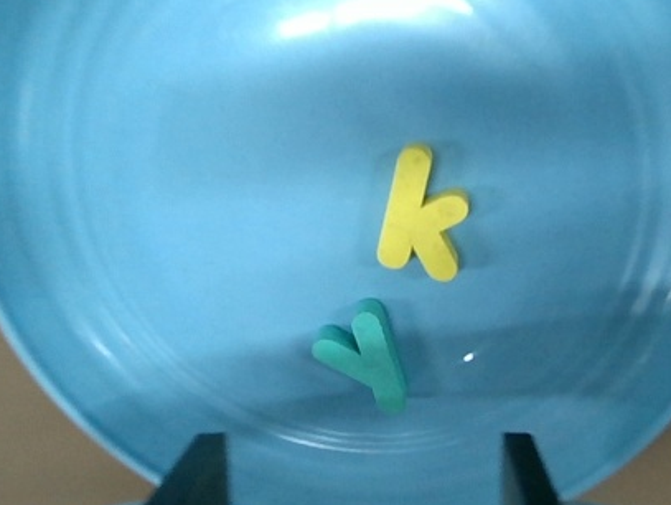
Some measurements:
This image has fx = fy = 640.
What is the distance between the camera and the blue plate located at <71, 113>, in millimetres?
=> Somewhere near 173 mm.
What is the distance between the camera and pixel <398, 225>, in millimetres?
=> Somewhere near 166 mm.
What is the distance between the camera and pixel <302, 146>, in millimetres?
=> Somewhere near 168 mm.
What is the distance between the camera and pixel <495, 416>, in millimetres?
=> Somewhere near 182 mm.
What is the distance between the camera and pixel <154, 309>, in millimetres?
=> Somewhere near 193 mm.
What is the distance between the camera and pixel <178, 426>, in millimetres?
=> Somewhere near 199 mm.
